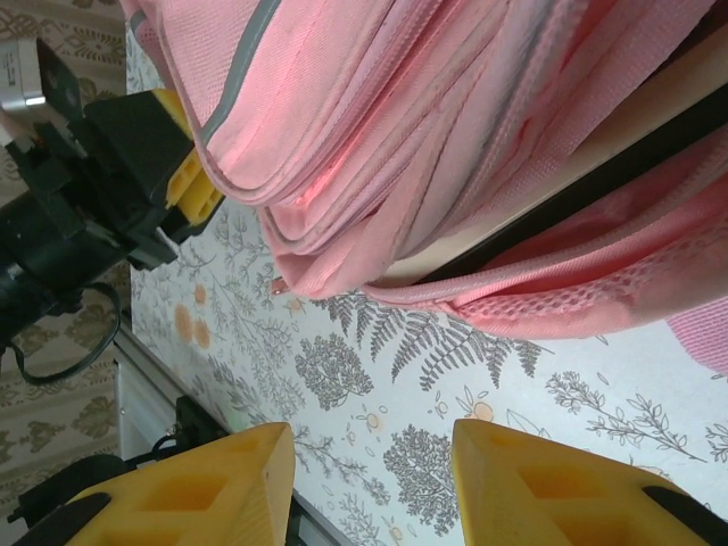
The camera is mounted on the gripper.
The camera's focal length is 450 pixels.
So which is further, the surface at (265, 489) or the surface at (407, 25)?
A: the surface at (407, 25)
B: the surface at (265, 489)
A: the surface at (407, 25)
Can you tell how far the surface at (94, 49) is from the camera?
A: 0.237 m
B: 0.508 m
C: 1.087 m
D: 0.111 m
B: 0.508 m
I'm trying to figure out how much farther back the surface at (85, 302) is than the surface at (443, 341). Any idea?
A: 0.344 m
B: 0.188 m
A: 0.344 m
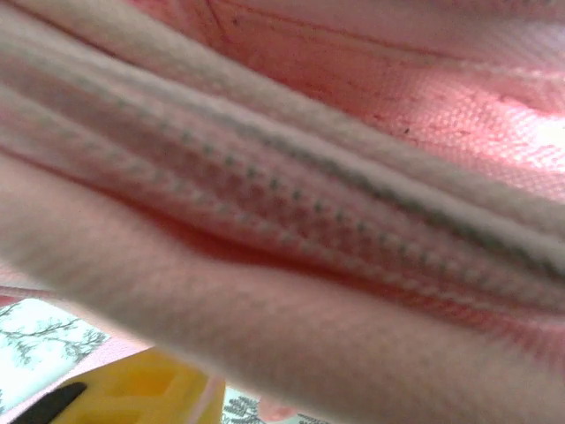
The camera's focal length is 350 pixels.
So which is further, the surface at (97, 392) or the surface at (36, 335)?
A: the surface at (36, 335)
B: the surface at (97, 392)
A: the surface at (36, 335)
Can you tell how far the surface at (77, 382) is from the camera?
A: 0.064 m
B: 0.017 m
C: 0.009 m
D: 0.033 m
A: 0.064 m
